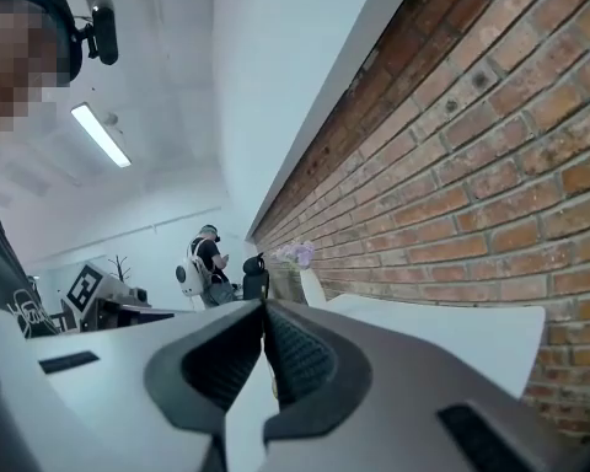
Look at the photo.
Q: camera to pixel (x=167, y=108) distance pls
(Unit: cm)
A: 167.6
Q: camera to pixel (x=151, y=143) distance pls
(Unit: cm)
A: 210.5
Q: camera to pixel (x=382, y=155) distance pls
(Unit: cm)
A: 51.1
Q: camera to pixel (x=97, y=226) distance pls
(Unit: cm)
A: 225.0
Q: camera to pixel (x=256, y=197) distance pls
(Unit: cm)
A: 142.1
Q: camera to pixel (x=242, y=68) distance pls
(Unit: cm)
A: 79.1
